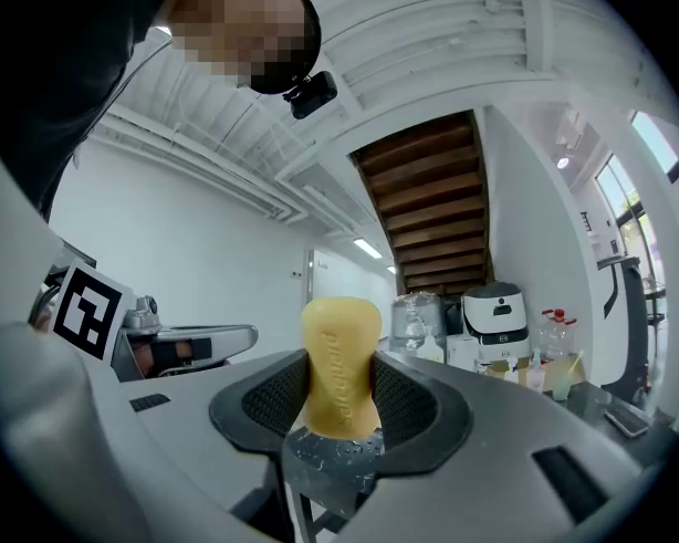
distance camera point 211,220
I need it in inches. 59.6 inches
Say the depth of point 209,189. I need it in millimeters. 1496 millimeters
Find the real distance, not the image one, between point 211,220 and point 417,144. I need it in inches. 87.1 inches
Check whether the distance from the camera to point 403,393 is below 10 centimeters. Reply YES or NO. YES
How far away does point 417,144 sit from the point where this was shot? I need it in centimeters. 123.4 centimeters
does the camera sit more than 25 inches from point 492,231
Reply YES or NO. YES
